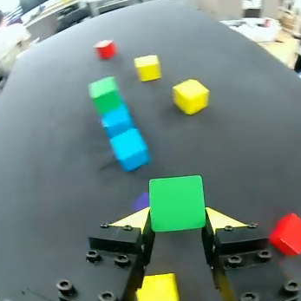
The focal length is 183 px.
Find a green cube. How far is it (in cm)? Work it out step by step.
Pixel: (177, 203)
Edge pixels: (149, 206), (204, 201)
Size in the image = √((204 - 149)² + (206 - 201)²) = 55 px
Physical size ≈ 3.1 cm
Depth = focal length × physical size / size in the image = 183 × 3.1 / 55 = 10.3 cm
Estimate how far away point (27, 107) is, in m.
0.286
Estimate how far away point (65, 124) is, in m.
0.250
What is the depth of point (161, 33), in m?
0.398
